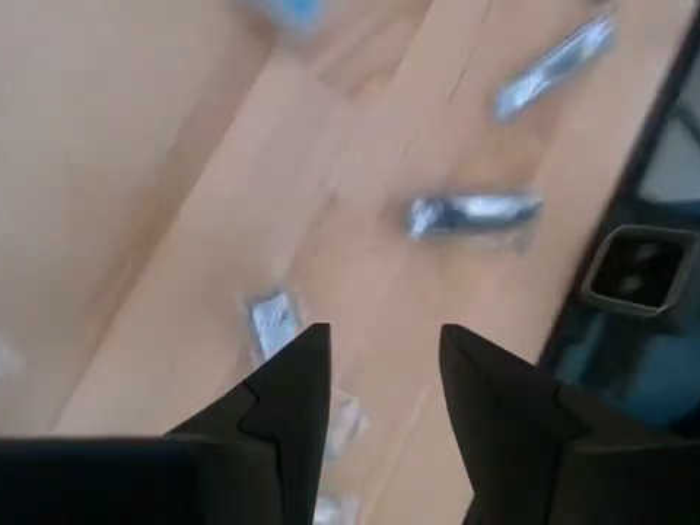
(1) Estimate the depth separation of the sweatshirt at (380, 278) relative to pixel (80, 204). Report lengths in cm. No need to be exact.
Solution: Not visible
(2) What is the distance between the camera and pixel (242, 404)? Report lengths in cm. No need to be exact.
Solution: 7
